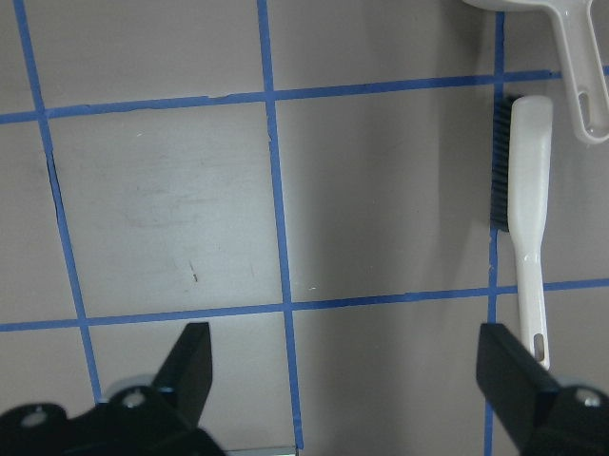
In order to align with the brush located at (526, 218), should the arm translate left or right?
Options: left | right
right
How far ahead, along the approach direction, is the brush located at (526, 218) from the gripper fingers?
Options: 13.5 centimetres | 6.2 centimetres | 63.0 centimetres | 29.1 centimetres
29.1 centimetres
